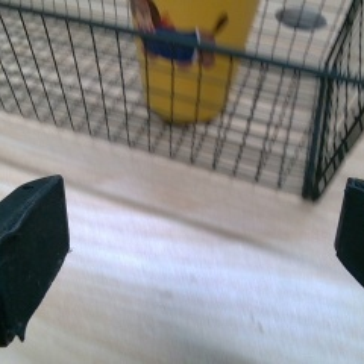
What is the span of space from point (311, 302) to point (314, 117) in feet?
0.426

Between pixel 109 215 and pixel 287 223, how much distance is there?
9.4 cm

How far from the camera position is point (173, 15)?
0.516 feet

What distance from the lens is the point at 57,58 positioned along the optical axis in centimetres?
26.4

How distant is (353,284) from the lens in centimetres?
15.6

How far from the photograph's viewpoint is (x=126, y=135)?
21.1 cm

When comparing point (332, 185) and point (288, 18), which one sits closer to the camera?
point (332, 185)

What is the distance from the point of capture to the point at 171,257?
0.161m

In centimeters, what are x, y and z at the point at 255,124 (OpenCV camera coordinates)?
(4.9, -3.8, 22.2)

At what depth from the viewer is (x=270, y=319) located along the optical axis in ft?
0.474

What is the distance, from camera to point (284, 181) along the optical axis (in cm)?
19.3

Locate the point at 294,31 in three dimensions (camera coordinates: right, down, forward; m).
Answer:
(0.104, -0.139, 0.304)

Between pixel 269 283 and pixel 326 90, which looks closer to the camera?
pixel 269 283

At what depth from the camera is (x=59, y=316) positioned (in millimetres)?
141

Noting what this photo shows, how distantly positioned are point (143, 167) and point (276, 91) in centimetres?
12.1

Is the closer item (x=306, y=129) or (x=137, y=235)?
(x=137, y=235)

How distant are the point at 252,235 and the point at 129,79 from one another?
5.94 inches
